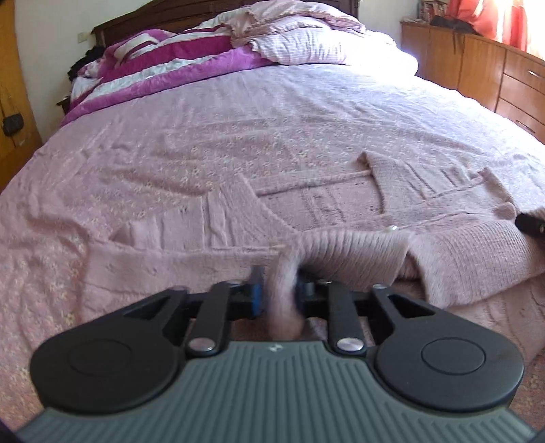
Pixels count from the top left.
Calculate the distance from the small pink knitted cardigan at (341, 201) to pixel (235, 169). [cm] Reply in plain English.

The direct distance between the small pink knitted cardigan at (341, 201) and pixel (235, 169) works out to 14.2 cm.

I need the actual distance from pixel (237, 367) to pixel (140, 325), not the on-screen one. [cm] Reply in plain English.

The 3D distance between pixel (237, 367) and pixel (140, 325) comes to 3.3 cm.

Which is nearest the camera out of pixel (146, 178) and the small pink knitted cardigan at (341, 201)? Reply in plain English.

Of the two, pixel (146, 178) and the small pink knitted cardigan at (341, 201), the one nearest the camera is the small pink knitted cardigan at (341, 201).

